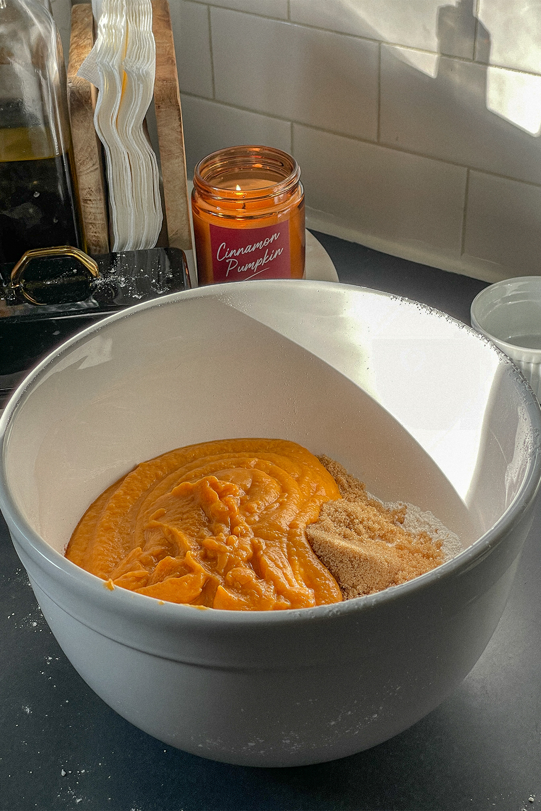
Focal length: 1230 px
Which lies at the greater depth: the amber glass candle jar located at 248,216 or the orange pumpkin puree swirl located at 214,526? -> amber glass candle jar
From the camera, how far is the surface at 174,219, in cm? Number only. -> 88
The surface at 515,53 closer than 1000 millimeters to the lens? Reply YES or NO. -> YES
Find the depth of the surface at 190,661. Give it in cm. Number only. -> 56
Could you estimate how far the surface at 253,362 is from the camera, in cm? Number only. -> 77
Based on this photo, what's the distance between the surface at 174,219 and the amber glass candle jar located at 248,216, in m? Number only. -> 0.09
